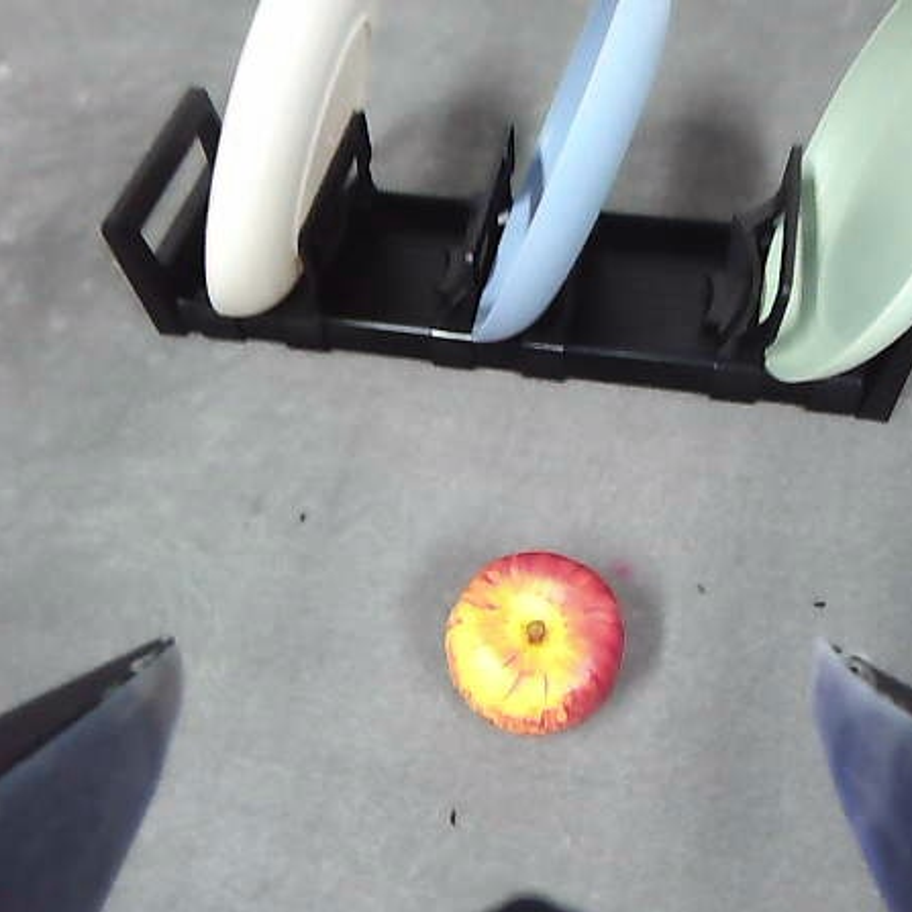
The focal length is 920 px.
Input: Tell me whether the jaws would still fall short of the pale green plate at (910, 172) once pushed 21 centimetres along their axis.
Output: Yes.
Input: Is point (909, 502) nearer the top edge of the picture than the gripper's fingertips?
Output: Yes.
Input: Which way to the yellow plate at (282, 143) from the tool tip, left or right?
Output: Left.
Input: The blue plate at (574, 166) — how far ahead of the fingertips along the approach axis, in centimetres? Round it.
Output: Approx. 26 centimetres.
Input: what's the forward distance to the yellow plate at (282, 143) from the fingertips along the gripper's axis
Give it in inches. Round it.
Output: Approx. 12 inches.
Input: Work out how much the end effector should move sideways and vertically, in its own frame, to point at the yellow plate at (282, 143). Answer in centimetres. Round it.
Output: Left: 10 centimetres, up: 7 centimetres.
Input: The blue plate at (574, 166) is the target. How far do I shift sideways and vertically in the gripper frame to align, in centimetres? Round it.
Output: Right: 2 centimetres, up: 6 centimetres.
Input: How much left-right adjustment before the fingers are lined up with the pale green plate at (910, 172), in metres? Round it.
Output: Right: 0.18 metres.
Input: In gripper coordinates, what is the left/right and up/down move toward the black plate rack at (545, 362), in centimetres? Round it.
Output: Right: 2 centimetres, down: 4 centimetres.
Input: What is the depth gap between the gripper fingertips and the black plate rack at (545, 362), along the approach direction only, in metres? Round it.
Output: Approx. 0.36 metres.
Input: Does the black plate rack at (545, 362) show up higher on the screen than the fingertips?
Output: Yes.
